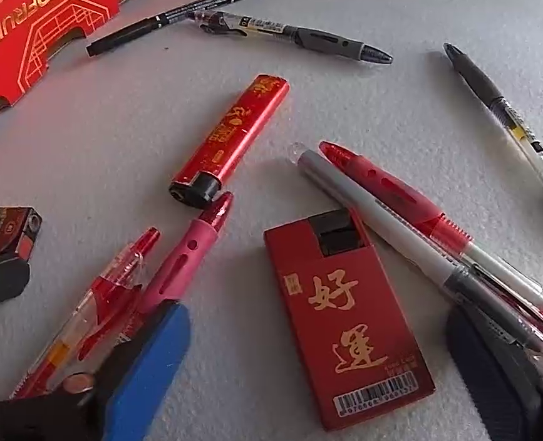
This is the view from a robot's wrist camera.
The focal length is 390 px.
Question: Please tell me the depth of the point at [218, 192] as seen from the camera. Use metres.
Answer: It's 0.152 metres away.

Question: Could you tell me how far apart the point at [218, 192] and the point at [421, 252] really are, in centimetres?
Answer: Around 8.0 centimetres, point to point.

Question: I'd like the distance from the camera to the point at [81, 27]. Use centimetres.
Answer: The depth is 23.5 centimetres.

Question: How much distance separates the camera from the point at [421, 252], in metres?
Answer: Maybe 0.122 metres.

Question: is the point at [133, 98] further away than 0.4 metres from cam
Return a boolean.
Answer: false

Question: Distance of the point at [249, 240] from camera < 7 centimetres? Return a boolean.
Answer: false

